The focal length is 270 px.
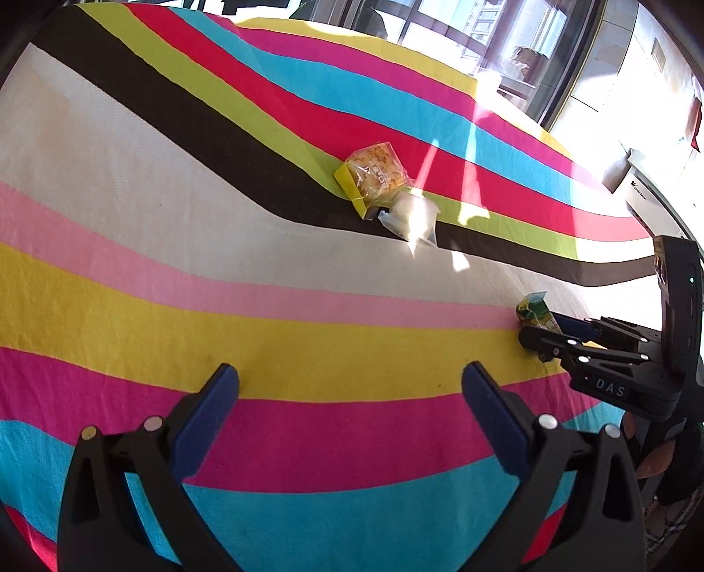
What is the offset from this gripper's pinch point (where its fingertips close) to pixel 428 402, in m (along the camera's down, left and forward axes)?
(0.026, -0.042, 0.002)

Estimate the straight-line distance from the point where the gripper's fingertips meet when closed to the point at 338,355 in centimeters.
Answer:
0.9

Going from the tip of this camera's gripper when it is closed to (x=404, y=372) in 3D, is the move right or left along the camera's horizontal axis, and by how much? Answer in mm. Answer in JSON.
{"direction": "right", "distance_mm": 30}

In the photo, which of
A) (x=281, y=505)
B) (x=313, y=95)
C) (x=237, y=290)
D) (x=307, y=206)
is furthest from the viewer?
(x=313, y=95)

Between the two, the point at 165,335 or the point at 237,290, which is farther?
the point at 237,290

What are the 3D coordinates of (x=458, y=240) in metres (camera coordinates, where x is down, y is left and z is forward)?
(-0.049, -0.107, 0.251)

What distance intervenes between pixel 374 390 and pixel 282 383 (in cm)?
4.6

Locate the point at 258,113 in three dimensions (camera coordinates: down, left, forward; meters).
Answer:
(-0.140, 0.074, 0.173)

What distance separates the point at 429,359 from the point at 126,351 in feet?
0.548

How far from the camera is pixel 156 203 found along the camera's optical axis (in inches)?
4.41

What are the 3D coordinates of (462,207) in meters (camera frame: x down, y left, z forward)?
(-0.098, -0.133, 0.291)

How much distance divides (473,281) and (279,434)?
0.190 m

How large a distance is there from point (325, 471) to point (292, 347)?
0.064 meters

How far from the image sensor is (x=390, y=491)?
0.097 metres

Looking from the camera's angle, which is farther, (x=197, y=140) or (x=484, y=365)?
(x=484, y=365)

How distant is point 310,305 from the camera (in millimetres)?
153

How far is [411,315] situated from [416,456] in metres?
0.088

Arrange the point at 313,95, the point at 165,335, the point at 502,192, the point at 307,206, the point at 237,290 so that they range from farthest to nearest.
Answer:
the point at 502,192
the point at 313,95
the point at 307,206
the point at 237,290
the point at 165,335

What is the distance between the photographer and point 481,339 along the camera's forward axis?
0.174m

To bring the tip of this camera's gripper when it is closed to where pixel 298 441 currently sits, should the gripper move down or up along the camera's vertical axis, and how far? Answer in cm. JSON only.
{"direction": "down", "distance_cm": 3.2}

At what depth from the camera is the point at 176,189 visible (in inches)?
4.72

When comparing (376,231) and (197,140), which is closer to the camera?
(197,140)

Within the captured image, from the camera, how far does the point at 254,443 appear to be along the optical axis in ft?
0.318

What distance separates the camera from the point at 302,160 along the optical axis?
207mm

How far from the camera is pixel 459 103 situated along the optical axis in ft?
0.923

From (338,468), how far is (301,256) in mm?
128

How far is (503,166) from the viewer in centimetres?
32.1
